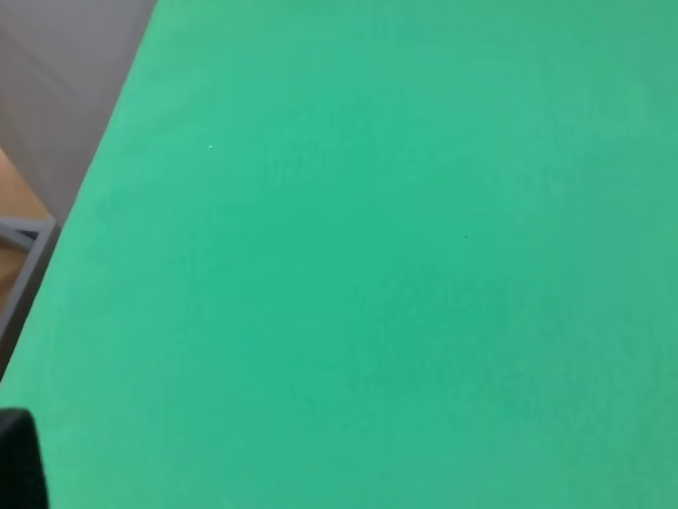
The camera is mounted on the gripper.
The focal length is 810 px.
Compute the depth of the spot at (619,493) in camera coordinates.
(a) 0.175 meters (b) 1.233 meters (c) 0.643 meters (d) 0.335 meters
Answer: (d) 0.335 meters
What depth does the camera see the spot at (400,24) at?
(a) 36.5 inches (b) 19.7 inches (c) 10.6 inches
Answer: (b) 19.7 inches
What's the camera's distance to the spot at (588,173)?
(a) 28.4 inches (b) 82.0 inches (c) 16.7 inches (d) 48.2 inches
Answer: (c) 16.7 inches
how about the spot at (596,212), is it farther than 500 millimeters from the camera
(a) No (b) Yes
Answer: (a) No
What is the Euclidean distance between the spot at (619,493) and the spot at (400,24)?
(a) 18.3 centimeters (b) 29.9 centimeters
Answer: (b) 29.9 centimeters
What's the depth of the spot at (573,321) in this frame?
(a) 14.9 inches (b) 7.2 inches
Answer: (a) 14.9 inches
